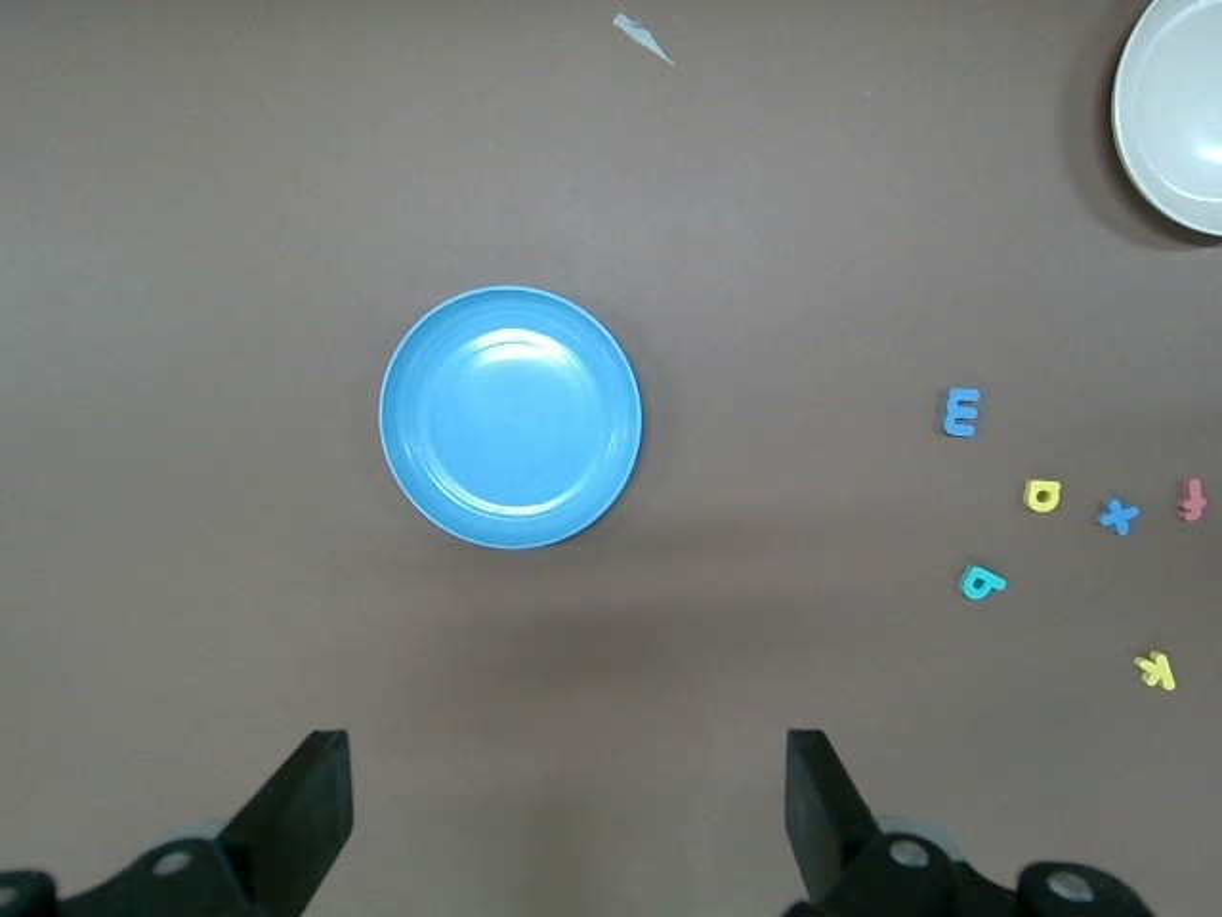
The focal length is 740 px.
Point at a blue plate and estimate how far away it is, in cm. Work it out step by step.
Location: (510, 400)
Edge pixels: (380, 417), (640, 417)
Size in pixels = 640 - 380 = 260 px
Actual size ≈ 19.7 cm
Distance = focal length * actual size / size in pixels = 740 * 19.7 / 260 = 56.1 cm
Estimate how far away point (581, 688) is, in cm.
60.7
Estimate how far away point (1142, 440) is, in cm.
57.6
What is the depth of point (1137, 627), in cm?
59.7
